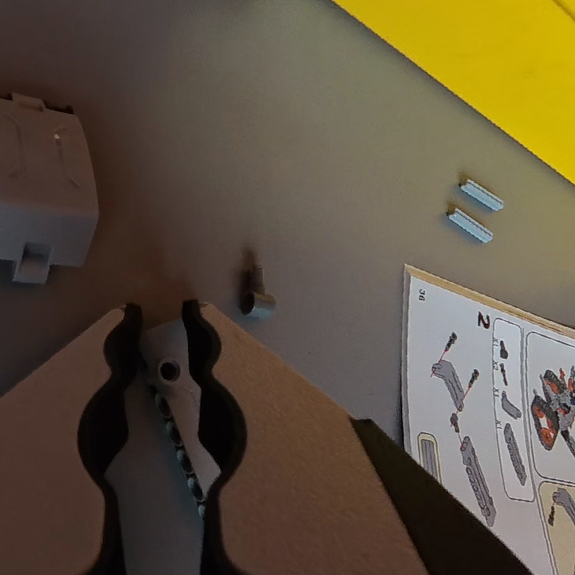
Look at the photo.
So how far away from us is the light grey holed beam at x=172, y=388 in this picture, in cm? Around 15 cm
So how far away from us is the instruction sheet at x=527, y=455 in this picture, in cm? Around 24 cm
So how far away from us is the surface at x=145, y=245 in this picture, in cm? Around 16 cm
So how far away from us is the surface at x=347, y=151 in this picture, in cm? Around 22 cm
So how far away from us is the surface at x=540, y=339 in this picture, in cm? Around 27 cm
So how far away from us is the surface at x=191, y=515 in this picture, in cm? Around 15 cm
